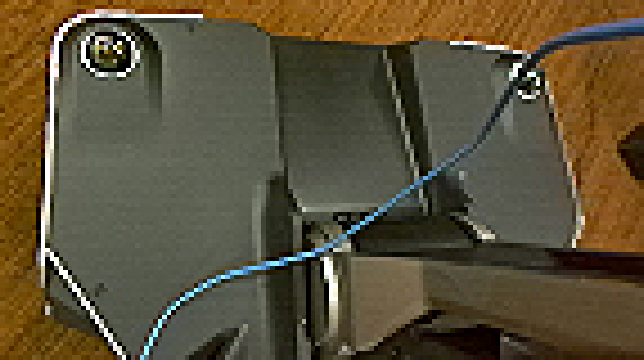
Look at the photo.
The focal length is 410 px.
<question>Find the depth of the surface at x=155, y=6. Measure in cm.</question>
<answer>70.0</answer>
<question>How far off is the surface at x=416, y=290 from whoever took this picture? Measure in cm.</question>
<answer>28.0</answer>
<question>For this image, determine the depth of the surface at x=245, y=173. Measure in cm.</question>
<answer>41.9</answer>
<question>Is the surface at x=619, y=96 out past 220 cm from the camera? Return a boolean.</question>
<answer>False</answer>
